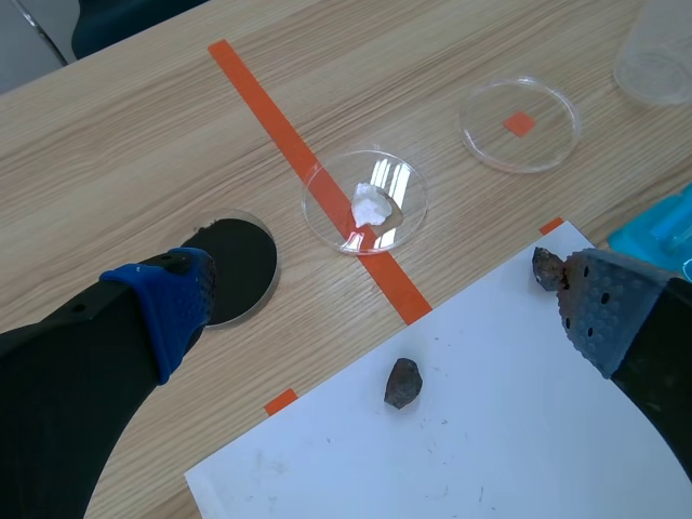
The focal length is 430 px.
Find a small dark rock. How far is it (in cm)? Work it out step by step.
Pixel: (404, 383)
Edges: (393, 405), (415, 362)
Size in pixels = sqrt((415 - 393)**2 + (405 - 362)**2) = 48 px
Real size ~ 2.7 cm
Distance = focal length * real size / size in pixels = 430 * 2.7 / 48 = 24.2 cm
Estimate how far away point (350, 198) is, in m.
0.316
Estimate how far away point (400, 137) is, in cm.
33.7
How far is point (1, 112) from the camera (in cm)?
37.8
